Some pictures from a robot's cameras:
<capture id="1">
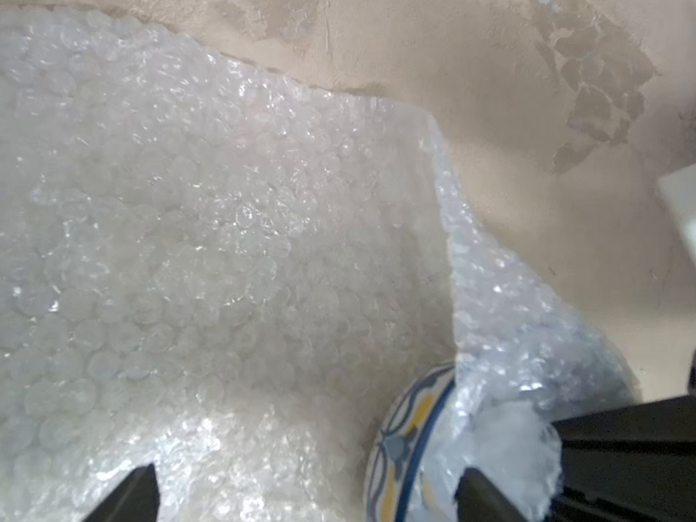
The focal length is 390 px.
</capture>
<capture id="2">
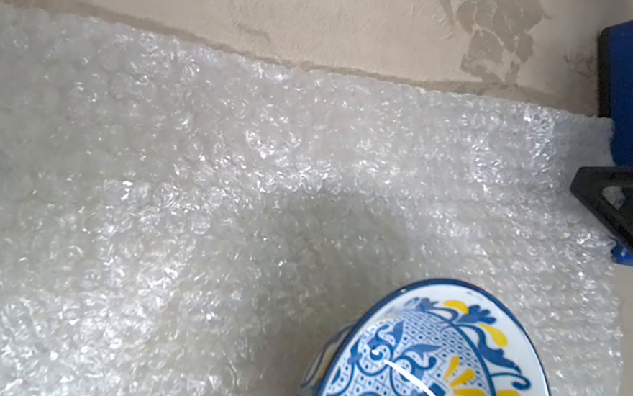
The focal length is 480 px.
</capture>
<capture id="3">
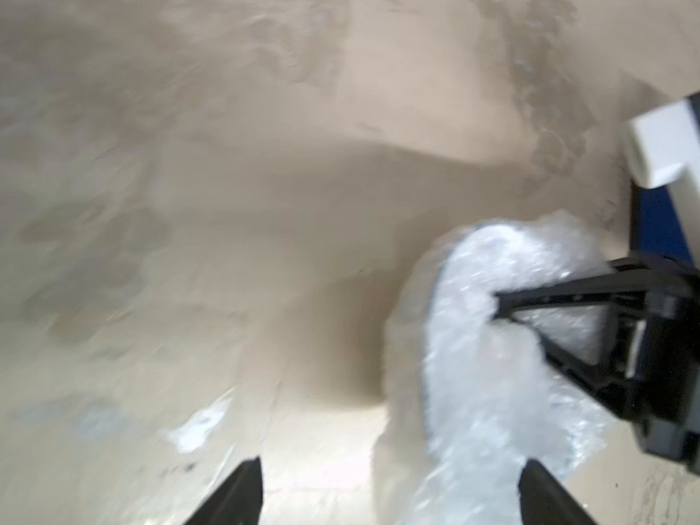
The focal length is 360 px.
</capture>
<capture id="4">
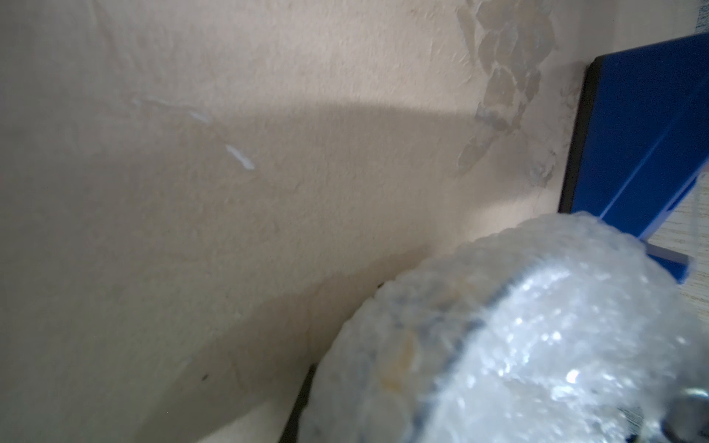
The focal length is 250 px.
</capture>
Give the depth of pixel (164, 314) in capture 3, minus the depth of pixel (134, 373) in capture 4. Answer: 0.094 meters
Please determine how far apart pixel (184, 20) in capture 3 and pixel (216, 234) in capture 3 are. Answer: 0.087 meters
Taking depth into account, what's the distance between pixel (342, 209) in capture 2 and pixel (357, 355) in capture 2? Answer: 0.059 meters
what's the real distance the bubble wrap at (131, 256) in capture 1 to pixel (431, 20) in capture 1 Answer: 0.162 meters
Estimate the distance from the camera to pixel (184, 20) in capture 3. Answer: 0.160 meters
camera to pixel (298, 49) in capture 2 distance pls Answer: 0.211 meters
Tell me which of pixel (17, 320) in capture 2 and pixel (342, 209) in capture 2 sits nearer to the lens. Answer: pixel (17, 320) in capture 2
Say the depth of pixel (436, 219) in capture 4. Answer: 0.121 meters
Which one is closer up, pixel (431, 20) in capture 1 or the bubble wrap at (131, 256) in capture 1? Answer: the bubble wrap at (131, 256) in capture 1
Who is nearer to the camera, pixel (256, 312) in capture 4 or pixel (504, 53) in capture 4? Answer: pixel (256, 312) in capture 4
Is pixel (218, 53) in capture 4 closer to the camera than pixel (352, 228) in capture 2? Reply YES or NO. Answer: YES
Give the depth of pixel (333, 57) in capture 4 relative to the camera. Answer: 0.079 meters
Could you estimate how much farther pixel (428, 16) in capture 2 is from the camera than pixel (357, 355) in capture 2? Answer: 0.035 meters
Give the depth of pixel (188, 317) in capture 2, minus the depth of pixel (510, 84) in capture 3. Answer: -0.038 meters
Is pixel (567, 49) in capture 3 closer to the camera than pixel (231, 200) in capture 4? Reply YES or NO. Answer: NO
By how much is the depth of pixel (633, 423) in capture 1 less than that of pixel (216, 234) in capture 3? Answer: 0.038 meters
